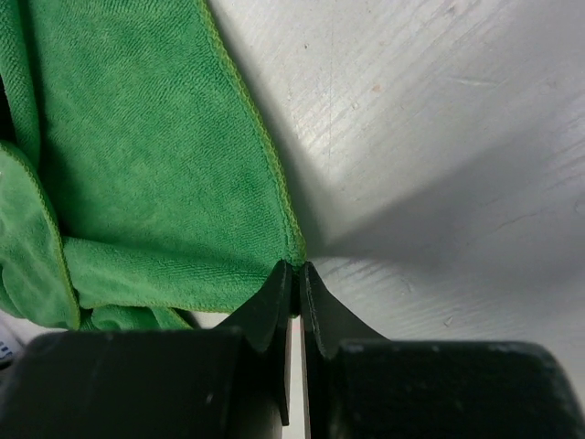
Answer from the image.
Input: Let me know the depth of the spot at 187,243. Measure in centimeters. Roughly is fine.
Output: That's 18 cm.
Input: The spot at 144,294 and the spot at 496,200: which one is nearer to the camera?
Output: The spot at 496,200 sits closer.
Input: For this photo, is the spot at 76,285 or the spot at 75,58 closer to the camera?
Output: I'd say the spot at 75,58.
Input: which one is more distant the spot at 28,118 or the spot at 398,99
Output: The spot at 28,118.
